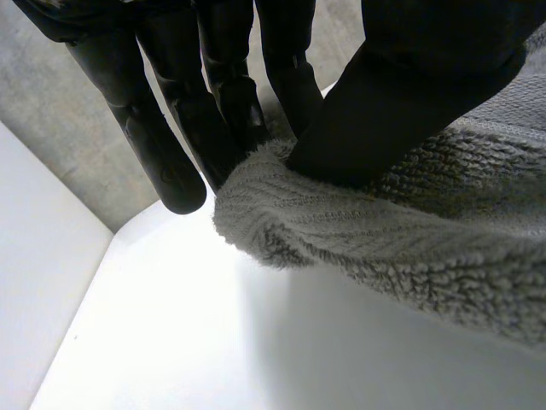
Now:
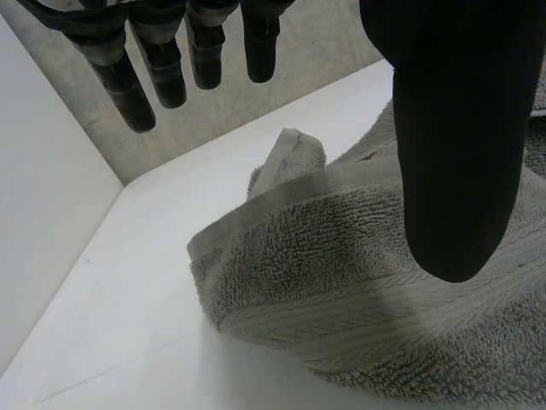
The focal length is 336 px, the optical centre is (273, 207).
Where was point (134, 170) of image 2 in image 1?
[122, 214]
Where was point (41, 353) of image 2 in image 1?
out of view
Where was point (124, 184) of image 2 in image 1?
[113, 231]
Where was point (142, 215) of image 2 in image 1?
[131, 273]
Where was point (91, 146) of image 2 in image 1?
[72, 197]
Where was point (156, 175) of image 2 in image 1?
[146, 218]
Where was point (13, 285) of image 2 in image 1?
out of view
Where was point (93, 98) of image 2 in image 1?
[67, 146]
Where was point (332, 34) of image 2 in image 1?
[313, 40]
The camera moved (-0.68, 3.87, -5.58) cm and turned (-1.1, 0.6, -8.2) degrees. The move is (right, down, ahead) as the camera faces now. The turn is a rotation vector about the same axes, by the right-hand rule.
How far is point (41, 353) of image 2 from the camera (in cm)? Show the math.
In image 1: out of view, so can't triangulate
Depth ≈ 29.2 cm
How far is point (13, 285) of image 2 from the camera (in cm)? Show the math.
In image 1: out of view, so can't triangulate
Depth ≈ 34.9 cm
